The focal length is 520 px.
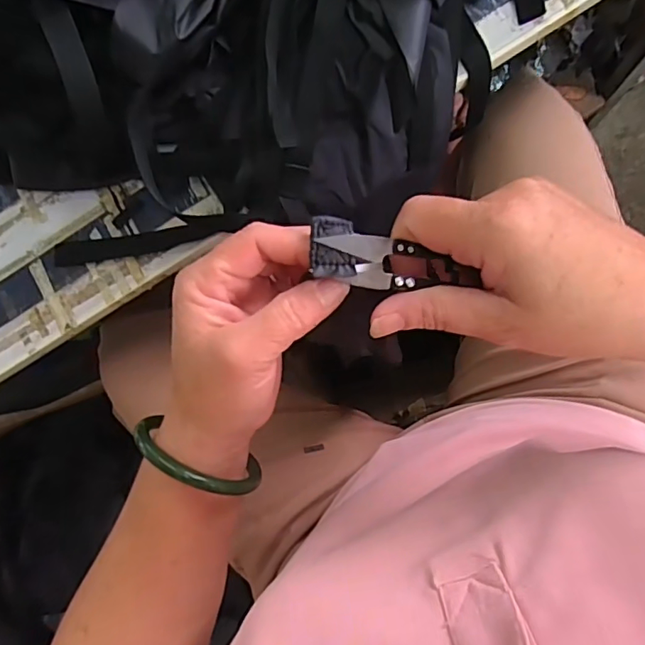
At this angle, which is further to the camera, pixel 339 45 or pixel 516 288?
pixel 339 45

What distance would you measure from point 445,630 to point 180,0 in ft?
1.328

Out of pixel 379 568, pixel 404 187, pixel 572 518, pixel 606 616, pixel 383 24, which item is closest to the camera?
pixel 606 616

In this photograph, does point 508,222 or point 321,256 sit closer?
point 508,222

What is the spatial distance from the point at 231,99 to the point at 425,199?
264mm

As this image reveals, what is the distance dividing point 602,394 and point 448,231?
0.310 meters

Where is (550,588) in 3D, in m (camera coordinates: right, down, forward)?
(0.086, 0.100, 0.195)

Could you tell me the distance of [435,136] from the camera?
1.441 ft

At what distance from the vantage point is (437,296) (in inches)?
8.85

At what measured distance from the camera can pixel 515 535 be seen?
0.730 feet

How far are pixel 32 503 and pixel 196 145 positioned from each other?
0.604 meters

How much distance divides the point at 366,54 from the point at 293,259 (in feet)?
0.824

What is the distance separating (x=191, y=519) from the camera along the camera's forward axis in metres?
0.266

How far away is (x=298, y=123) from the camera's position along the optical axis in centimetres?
41.2

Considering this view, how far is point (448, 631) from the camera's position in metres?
0.200

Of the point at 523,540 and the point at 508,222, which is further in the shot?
the point at 523,540

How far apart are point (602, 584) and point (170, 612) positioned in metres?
0.219

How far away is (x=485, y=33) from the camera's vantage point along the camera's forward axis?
0.417 metres

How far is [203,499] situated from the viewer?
265 millimetres

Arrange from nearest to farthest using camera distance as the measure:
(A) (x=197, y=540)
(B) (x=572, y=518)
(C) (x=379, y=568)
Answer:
(B) (x=572, y=518)
(C) (x=379, y=568)
(A) (x=197, y=540)

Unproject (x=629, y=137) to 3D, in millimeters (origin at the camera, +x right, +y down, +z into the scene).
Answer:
(695, -419, 1176)

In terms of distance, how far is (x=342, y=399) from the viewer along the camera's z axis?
2.799 feet

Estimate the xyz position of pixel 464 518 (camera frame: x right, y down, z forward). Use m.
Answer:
(0.068, 0.094, 0.250)
